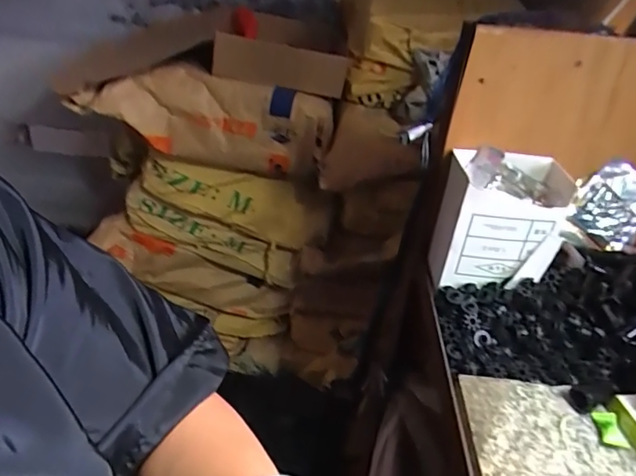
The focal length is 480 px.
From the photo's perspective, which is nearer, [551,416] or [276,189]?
[551,416]

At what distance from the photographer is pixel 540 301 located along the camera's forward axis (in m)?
0.533

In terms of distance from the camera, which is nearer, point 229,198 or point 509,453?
point 509,453

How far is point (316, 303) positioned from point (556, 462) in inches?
37.19

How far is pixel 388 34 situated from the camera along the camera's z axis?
3.563 feet

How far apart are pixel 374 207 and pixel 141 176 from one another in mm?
571

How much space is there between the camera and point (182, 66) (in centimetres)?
99.5

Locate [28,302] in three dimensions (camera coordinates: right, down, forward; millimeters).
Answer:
(-135, 30, 226)

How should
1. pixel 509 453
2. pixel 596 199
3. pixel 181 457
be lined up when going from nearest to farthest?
pixel 181 457, pixel 509 453, pixel 596 199

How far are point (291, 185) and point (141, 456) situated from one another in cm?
84.1

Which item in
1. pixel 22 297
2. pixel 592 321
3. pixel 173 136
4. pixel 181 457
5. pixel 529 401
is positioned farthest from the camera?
pixel 173 136

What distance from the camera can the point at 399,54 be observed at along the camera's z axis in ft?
3.168

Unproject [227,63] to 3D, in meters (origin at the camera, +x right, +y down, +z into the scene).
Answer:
(-0.182, -0.350, 0.973)

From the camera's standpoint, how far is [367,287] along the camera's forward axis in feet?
4.021

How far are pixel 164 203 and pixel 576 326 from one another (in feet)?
3.128

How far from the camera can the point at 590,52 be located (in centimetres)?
50.0

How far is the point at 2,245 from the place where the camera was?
0.213m

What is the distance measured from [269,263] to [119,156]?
0.520 m

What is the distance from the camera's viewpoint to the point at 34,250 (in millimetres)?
229

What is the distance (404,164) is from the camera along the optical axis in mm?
1012

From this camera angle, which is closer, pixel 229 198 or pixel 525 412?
pixel 525 412

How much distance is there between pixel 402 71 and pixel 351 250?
1.367 feet

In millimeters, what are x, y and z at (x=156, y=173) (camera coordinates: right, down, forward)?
(-381, -152, 1142)
